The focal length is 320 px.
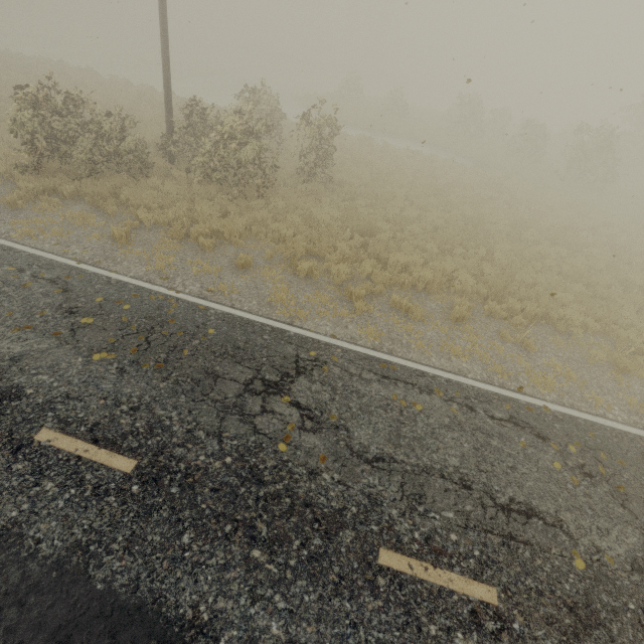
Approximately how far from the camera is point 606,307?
1025 centimetres

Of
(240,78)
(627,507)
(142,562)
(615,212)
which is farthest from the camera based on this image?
(240,78)

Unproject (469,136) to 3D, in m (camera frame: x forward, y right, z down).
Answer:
(27.61, 12.64, -15.92)

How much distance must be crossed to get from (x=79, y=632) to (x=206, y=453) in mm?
2053

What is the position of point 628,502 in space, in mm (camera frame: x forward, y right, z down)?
(5211, 4959, 2923)

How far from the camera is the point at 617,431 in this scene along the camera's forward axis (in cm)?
638

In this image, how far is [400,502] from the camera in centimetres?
464

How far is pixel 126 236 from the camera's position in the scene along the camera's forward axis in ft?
29.2

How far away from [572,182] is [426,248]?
17744 millimetres

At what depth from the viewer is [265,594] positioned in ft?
12.1

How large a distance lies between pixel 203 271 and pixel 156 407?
4.26m

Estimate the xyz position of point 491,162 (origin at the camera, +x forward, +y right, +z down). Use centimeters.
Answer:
(2334, 1229, -1156)

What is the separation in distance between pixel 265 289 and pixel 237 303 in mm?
914

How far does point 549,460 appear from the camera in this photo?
5.58 m

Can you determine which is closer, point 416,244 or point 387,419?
point 387,419

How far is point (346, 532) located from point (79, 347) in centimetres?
544

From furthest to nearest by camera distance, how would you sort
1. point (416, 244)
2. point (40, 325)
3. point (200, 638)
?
point (416, 244), point (40, 325), point (200, 638)

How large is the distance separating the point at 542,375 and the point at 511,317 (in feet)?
7.04

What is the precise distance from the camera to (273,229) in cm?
1031

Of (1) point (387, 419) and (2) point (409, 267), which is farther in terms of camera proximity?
(2) point (409, 267)

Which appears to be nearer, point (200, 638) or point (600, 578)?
point (200, 638)

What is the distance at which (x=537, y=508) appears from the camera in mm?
4891
